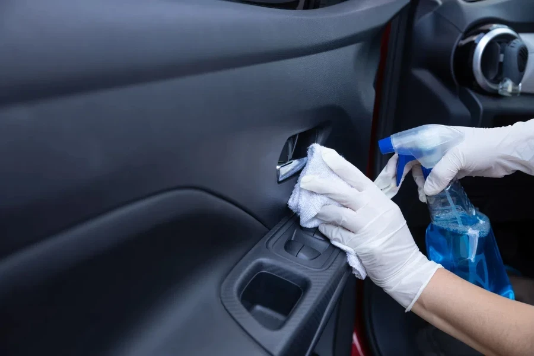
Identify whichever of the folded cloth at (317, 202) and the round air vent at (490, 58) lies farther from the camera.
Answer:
the round air vent
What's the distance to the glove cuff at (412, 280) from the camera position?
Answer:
27.2 inches
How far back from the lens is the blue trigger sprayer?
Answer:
30.8 inches
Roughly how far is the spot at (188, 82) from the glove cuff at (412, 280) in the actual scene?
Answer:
14.0 inches
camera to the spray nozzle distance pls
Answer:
28.6 inches
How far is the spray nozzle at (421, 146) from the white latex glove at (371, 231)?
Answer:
5.4 inches
